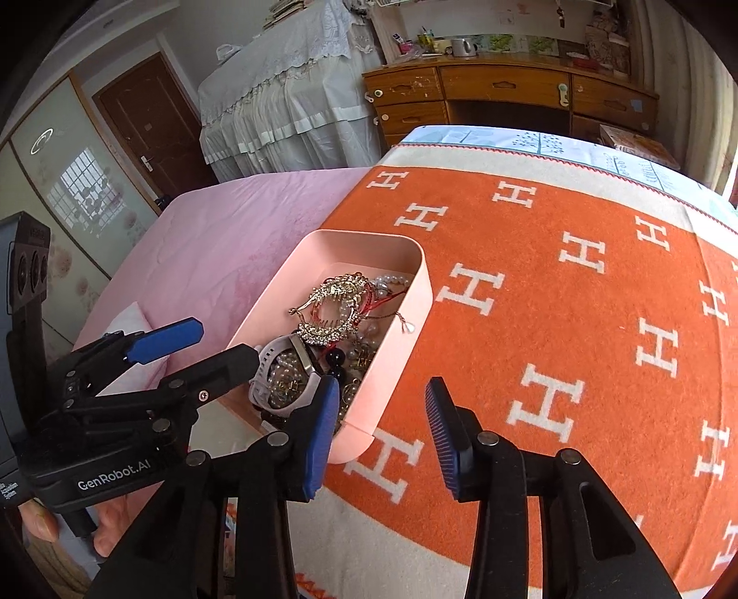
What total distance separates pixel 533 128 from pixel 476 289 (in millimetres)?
1069

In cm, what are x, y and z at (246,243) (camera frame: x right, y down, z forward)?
(-35.1, -19.1, 65.3)

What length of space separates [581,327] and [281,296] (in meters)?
0.257

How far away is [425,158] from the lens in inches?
14.77

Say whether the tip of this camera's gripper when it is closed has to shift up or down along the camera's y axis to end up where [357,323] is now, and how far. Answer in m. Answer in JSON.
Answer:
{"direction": "up", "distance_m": 0.031}

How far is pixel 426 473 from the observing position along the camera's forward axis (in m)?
0.160

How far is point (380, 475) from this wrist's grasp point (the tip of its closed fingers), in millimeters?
79

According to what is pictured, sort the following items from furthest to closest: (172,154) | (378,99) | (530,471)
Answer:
(172,154)
(378,99)
(530,471)

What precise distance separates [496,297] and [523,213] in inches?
4.62

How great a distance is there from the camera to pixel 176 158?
2079 millimetres

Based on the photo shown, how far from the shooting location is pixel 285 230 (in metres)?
0.615

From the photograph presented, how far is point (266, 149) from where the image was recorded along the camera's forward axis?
135.7 cm

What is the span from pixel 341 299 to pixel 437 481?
0.167m

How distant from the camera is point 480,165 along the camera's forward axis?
0.329m

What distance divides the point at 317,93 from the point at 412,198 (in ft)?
3.761

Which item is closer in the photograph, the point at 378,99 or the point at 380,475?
the point at 380,475

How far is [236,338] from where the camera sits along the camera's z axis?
215mm

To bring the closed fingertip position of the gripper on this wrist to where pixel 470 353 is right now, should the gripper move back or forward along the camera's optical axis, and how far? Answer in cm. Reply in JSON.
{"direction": "forward", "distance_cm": 6.8}

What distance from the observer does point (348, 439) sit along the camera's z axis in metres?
0.154

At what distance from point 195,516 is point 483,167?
41.4 cm

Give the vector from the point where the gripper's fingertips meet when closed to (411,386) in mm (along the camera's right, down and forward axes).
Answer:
(20, 13, 68)

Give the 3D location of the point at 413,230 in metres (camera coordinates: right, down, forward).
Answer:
(0.033, -0.091, 0.287)

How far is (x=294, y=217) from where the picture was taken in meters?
0.633

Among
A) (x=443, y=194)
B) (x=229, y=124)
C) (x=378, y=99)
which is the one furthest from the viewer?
(x=229, y=124)

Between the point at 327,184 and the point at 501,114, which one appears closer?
the point at 327,184

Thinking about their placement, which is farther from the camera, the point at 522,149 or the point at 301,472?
the point at 522,149

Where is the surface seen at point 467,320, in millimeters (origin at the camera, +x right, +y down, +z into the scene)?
(66, 3, 212)
